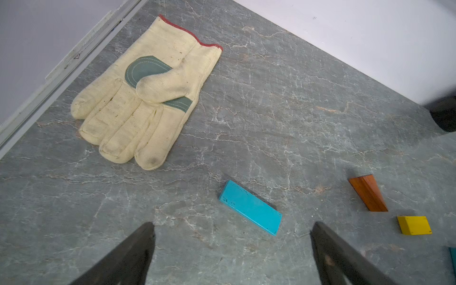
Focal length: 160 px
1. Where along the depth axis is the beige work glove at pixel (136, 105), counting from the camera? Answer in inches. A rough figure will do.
The camera is 9 in from the beige work glove at pixel (136, 105).
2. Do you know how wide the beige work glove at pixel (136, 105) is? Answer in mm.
Around 133 mm across.
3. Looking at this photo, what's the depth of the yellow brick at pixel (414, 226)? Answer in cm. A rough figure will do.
29 cm.
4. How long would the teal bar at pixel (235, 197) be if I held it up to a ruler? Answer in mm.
I'd put the teal bar at pixel (235, 197) at 91 mm.
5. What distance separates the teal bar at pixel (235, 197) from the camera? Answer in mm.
Approximately 221 mm.
